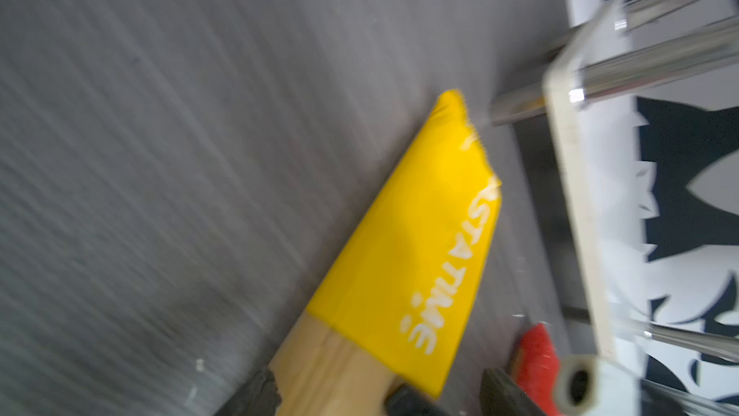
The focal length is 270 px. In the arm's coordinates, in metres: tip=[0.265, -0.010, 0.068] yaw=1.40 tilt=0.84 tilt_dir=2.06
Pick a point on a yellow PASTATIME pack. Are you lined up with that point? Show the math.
Yellow PASTATIME pack: pixel (394, 296)
Where the gripper would land, going straight down: (332, 359)
Offset right in the image: about 0.034 m
Offset up in the image: about 0.020 m
Image right, in the arm's axes = (cos(yaw), sin(yaw)) = (cos(1.40), sin(1.40)) = (0.170, 0.985)
Image up, in the arm's axes = (-sin(yaw), cos(yaw)) = (-0.985, 0.170)
Move = offset right * image right + offset up * image up = 0.034 * (0.170, 0.985) + 0.020 * (-0.985, 0.170) = (-0.014, 0.037) m
Target = tip + move = (0.265, -0.010) + (-0.014, 0.037) = (0.251, 0.027) m
Distance to move = sqrt((-0.014)^2 + 0.037^2) = 0.040 m
Lined up (within 0.02 m)? 0.040 >= 0.02, so no
